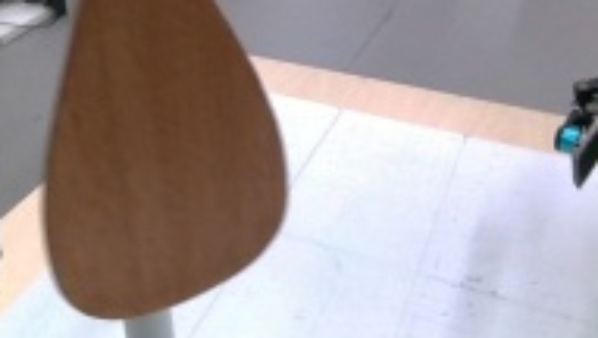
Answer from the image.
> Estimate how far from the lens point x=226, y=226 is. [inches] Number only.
8.2
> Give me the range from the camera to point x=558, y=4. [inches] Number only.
96.7
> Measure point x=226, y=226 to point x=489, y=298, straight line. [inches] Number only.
13.1
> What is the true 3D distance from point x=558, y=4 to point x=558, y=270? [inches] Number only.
85.8
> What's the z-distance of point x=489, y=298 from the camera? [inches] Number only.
19.5
